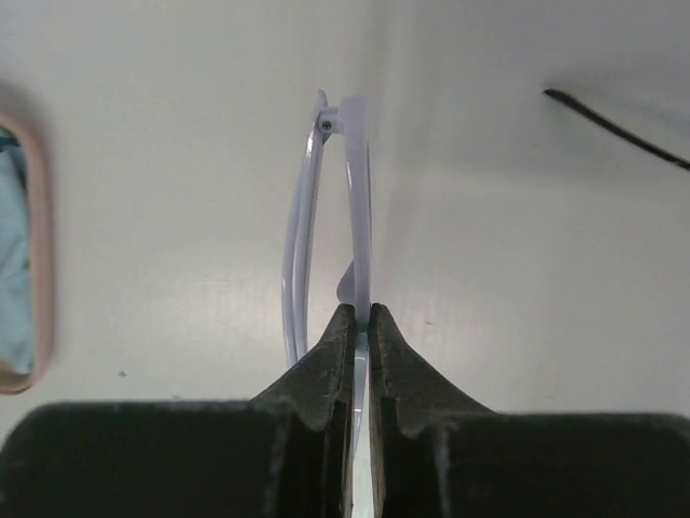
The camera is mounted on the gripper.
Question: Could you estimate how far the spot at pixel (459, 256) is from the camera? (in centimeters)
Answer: about 21.4 centimeters

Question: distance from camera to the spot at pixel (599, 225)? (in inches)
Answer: about 7.8 inches

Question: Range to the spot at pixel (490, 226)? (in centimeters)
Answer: about 20.7 centimeters

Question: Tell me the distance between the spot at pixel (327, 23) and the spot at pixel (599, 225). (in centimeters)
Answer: about 14.6 centimeters

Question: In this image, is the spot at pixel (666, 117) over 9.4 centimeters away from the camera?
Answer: yes

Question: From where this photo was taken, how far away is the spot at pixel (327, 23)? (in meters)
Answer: about 0.196 meters

